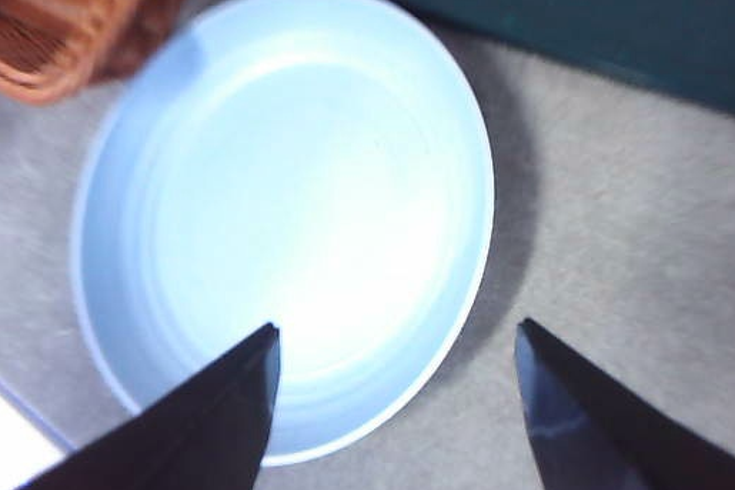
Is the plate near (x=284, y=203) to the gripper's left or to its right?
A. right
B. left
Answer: B. left
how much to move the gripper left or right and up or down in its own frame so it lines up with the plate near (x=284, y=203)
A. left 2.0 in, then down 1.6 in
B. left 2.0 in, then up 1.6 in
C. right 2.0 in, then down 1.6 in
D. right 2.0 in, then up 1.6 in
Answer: A. left 2.0 in, then down 1.6 in
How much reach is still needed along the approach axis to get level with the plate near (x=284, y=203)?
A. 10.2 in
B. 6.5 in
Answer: B. 6.5 in
